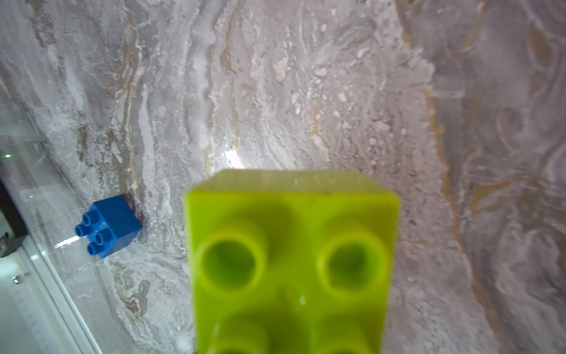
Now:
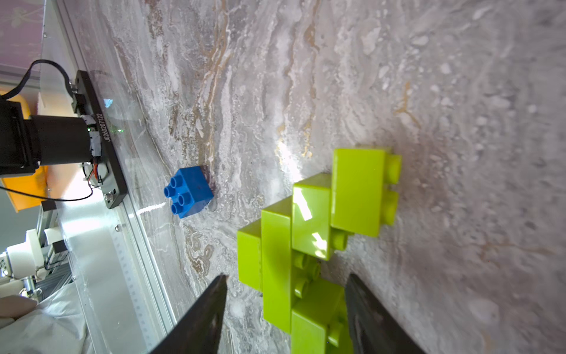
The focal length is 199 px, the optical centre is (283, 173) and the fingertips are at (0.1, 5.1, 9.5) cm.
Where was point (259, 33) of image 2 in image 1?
[174, 52]
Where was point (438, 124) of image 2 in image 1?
[342, 145]
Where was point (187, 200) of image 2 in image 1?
[107, 237]
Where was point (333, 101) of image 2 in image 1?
[255, 124]
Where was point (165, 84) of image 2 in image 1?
[66, 102]
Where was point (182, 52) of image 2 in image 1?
[84, 66]
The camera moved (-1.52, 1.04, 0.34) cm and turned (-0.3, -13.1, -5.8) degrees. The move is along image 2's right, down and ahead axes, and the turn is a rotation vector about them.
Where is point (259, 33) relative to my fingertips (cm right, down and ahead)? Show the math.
In image 1: (174, 52)
Lens distortion: small
With the camera's turn undone = (174, 52) rotated by (0.3, 13.1, 5.8) degrees = (238, 53)
Disparity in x = 238 - 259 = -21 px
Pixels from centre = 238 - 283 = -45 px
Depth = (focal length * move right - pixels from centre * move ahead) / disparity = (199 * (-1.52) - (-45) * 0.34) / (-21) = (-302.48 - (-15.3)) / (-21) = -287.18 / (-21) = 13.7 cm
Right of the camera ≈ -1.6 cm
Down from the camera ≈ -9.0 cm
From the fingertips = (right, down, depth) - fingertips = (-1.6, -9.0, 13.7) - (0.1, 5.1, 9.5) = (-1.7, -14.1, 4.2) cm
If I closed now, would that point be between the fingertips? no
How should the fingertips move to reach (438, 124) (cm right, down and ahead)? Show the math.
In image 1: (342, 145)
Lens distortion: small
With the camera's turn undone = (342, 145) rotated by (0.3, 13.1, 5.8) degrees = (399, 150)
Disparity in x = 399 - 438 = -39 px
Pixels from centre = 399 - 283 = 116 px
Depth = (focal length * move right - pixels from centre * move ahead) / disparity = (199 * (-1.52) - 116 * 0.34) / (-39) = (-302.48 - 39.44) / (-39) = -341.92 / (-39) = 8.8 cm
Right of the camera ≈ 6.8 cm
Down from the camera ≈ -2.0 cm
From the fingertips = (right, down, depth) - fingertips = (6.8, -2.0, 8.8) - (0.1, 5.1, 9.5) = (6.7, -7.1, -0.7) cm
If I closed now, would that point be between the fingertips? no
